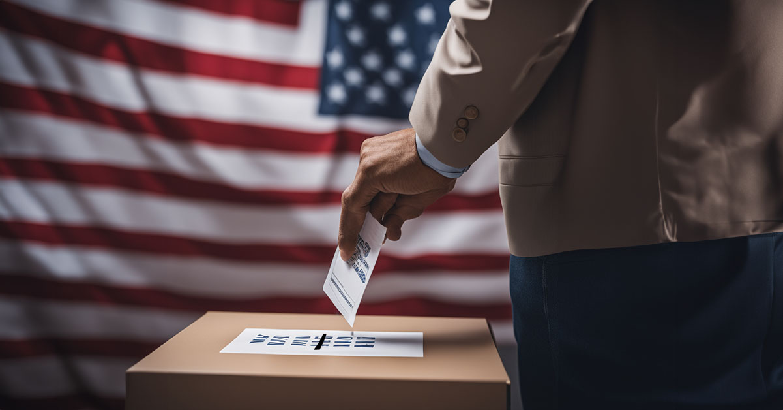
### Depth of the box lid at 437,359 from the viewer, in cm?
Approx. 72.5 centimeters.

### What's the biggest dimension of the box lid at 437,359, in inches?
Approx. 14.4 inches.

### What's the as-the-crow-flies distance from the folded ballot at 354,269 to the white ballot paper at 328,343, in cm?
Approx. 8.4 centimeters.

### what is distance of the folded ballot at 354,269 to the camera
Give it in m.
Approx. 0.803 meters.

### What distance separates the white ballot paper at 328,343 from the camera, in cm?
Approx. 79.0 centimeters.

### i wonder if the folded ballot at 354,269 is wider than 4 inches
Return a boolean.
False

